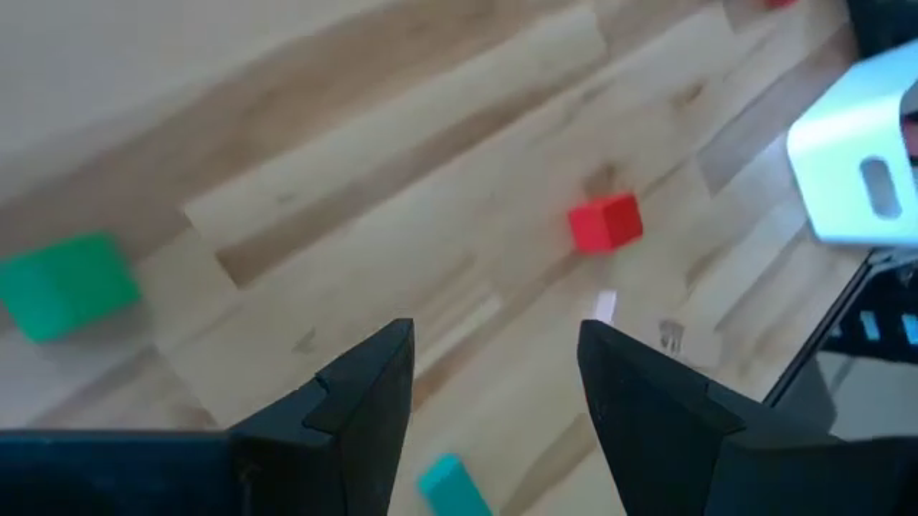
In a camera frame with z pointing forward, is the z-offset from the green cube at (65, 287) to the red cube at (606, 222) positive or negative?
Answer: positive
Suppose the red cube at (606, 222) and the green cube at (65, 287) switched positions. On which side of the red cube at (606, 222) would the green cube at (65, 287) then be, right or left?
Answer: right
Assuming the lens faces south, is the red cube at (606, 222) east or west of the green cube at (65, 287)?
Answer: west
